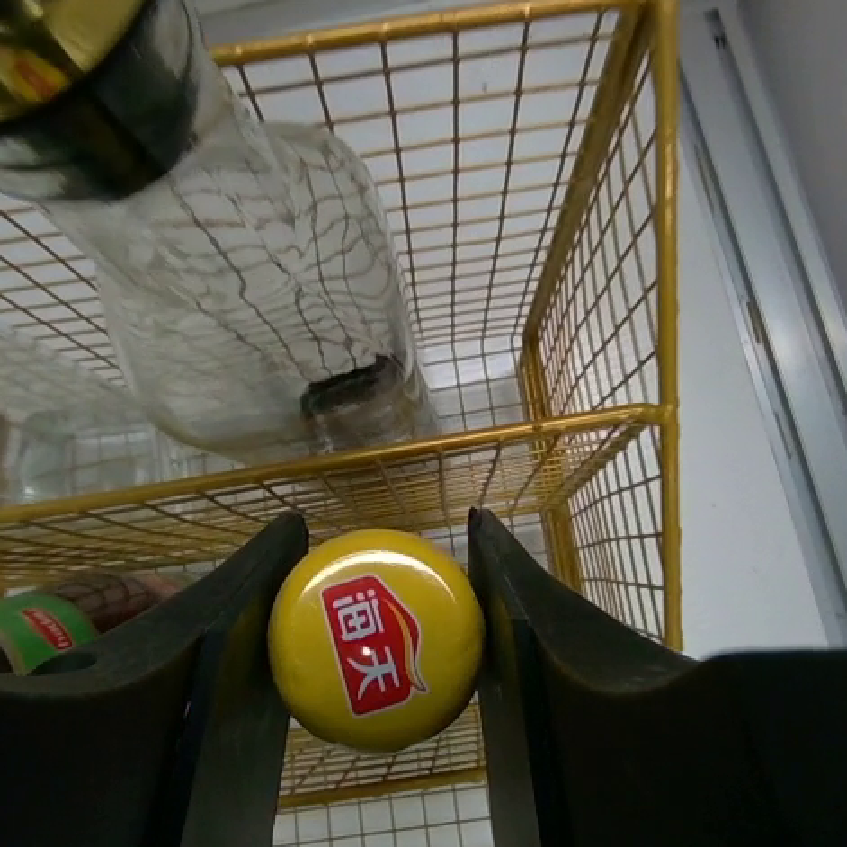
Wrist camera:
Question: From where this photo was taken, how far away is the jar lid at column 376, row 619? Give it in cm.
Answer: 10.3 cm

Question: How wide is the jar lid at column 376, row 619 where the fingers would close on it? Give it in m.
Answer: 0.032 m

